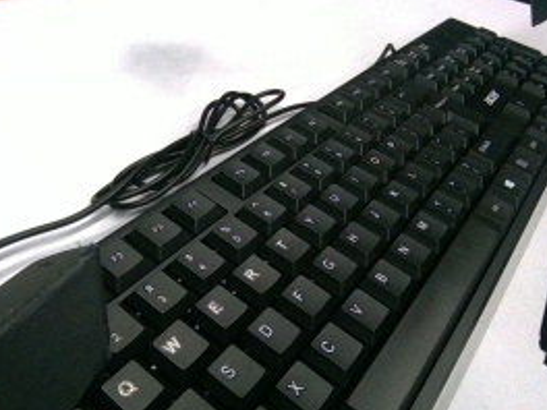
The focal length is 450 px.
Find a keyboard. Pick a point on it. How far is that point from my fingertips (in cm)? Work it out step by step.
Where the fingertips would meet: pixel (322, 261), depth ≈ 11.4 cm
Keyboard: pixel (301, 278), depth ≈ 16.6 cm
Ahead = object depth - fingertip depth = 16.6 - 11.4 = 5.2 cm
Right of the fingertips ≈ -0.3 cm
Down from the fingertips ≈ 1.0 cm
Straight-line distance = √(ahead² + right² + down²) = √(5.2² + (-0.3)² + 1.0²) = 5.3 cm
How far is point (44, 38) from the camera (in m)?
0.317
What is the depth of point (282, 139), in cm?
22.2
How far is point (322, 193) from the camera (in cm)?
20.0
